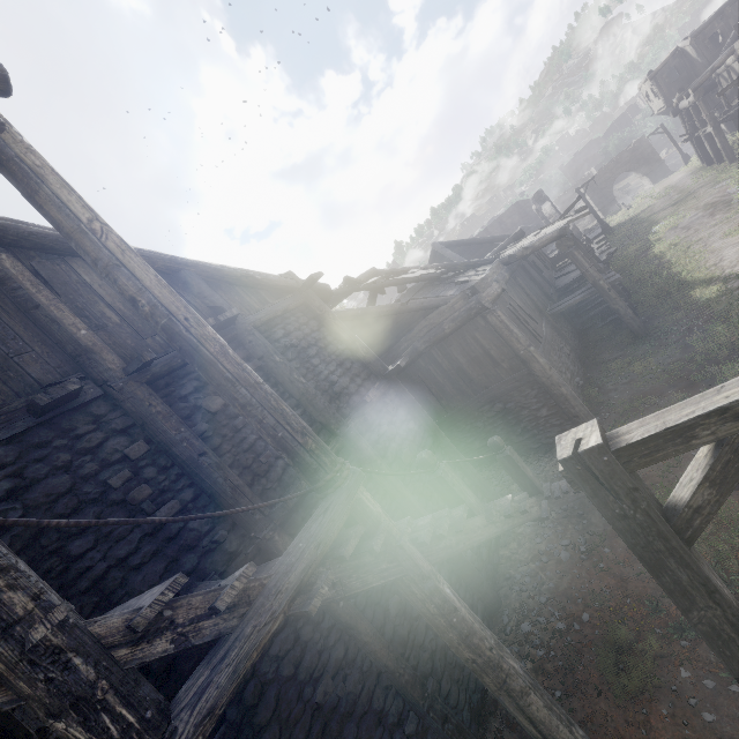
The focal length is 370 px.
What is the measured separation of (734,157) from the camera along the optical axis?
23.0 m

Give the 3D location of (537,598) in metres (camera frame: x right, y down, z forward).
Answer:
(3.27, 4.46, 7.18)

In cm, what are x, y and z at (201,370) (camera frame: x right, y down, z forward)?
(-169, 1, 371)

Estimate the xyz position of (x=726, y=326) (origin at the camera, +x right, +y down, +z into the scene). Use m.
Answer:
(9.46, -1.15, 9.78)

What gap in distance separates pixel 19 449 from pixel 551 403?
11157 mm

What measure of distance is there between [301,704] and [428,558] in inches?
98.2

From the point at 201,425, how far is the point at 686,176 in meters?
38.6

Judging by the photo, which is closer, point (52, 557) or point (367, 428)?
point (52, 557)

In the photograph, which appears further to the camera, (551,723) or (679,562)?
(551,723)

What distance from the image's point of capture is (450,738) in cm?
542

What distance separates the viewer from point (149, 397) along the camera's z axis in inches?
205

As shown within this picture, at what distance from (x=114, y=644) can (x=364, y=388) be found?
6.61 m

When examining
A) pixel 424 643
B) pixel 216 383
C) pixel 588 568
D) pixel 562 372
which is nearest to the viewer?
pixel 216 383

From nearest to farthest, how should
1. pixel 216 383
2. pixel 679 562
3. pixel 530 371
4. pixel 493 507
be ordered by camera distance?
pixel 679 562 < pixel 216 383 < pixel 493 507 < pixel 530 371

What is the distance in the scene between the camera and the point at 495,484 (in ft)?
35.7

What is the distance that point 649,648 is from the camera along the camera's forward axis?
5.30 metres

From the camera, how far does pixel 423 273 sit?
40.7 ft

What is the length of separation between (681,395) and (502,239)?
15376 mm

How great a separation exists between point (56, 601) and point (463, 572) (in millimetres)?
6926

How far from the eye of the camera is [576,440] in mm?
2387

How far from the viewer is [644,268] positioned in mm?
17891

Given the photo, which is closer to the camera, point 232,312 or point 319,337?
point 232,312

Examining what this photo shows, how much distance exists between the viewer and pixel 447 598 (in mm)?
3906
